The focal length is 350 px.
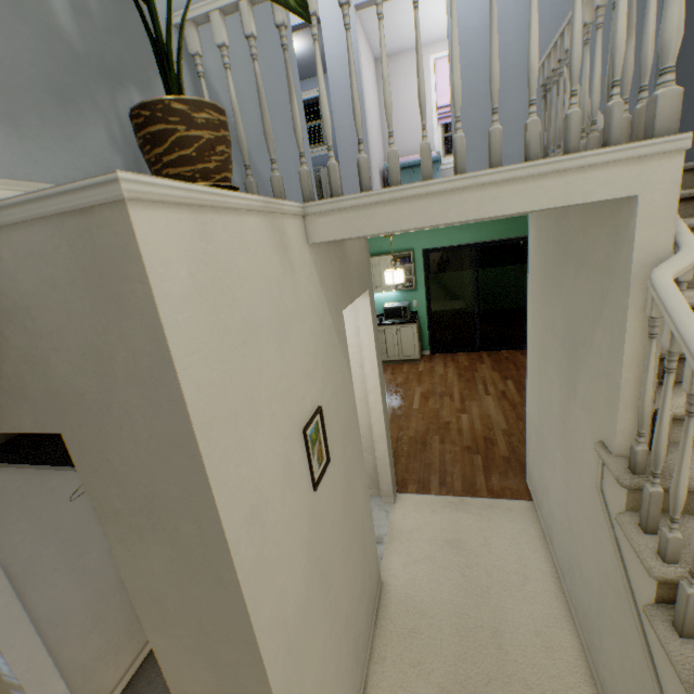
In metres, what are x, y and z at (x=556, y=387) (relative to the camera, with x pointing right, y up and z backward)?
(1.38, -0.27, -2.29)

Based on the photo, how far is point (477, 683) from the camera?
198cm

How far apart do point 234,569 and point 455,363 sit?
6.17 metres

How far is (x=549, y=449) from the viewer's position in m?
2.56

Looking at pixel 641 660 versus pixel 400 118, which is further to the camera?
pixel 400 118

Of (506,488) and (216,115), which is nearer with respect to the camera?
(216,115)

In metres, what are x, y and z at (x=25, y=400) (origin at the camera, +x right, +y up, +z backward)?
(-0.87, -0.14, -0.94)

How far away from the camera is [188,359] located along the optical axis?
2.66ft

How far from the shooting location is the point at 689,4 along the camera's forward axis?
2.98 m

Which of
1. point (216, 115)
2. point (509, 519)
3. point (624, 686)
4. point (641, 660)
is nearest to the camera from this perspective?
point (216, 115)

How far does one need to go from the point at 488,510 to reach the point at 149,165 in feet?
11.4

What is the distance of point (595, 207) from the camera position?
1.57m

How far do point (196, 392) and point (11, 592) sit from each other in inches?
65.2

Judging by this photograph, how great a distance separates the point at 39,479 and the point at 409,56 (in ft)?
22.4

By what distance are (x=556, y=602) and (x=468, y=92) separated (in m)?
4.49

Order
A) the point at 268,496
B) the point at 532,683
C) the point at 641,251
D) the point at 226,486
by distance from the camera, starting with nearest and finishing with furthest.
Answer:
the point at 226,486
the point at 268,496
the point at 641,251
the point at 532,683

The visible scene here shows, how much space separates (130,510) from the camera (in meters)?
0.97

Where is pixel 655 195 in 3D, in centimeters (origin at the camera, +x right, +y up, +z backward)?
(108, 53, -122)

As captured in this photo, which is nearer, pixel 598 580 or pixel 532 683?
pixel 598 580

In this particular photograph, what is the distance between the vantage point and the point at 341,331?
6.57 ft

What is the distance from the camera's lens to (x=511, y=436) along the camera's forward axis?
417 cm

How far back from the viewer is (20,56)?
90 cm

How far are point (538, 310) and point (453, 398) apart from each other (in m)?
2.88
